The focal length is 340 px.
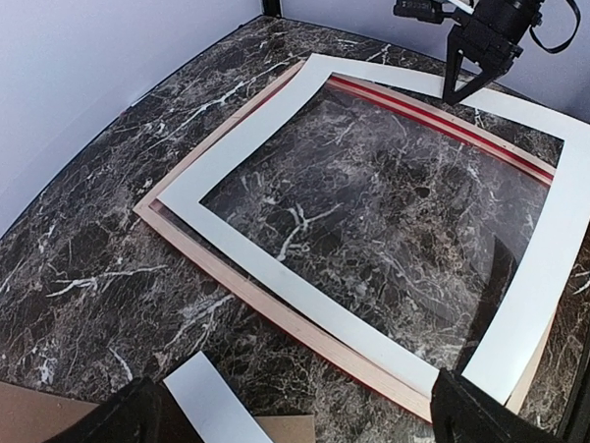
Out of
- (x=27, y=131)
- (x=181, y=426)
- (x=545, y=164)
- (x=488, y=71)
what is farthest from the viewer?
(x=27, y=131)

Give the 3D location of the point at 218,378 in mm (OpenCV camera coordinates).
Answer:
(-65, 134, 260)

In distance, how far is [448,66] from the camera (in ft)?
1.003

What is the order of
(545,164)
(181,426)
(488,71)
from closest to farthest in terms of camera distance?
(181,426) < (488,71) < (545,164)

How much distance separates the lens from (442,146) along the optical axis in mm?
390

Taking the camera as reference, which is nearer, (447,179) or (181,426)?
(181,426)

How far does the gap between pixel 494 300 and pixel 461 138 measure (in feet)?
0.692

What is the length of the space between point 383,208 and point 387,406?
0.647ft

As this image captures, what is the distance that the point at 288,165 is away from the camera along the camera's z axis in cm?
39.2

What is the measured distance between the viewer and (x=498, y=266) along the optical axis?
0.300 meters

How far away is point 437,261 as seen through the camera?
311 mm

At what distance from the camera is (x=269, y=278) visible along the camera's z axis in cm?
31.8

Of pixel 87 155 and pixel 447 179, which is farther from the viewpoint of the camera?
pixel 87 155

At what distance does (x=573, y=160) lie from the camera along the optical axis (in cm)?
24.8

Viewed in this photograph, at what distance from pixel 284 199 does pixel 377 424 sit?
24.3cm

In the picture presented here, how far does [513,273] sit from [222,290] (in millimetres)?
296

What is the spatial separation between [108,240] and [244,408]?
0.813ft

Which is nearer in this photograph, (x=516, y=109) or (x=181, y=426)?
(x=181, y=426)

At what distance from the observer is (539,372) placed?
0.779 ft

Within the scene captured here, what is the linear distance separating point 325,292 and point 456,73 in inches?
10.42

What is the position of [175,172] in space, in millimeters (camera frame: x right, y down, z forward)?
(-141, -58, 379)

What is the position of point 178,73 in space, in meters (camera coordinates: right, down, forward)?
(-0.207, -0.263, 0.535)

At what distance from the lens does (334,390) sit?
258 millimetres
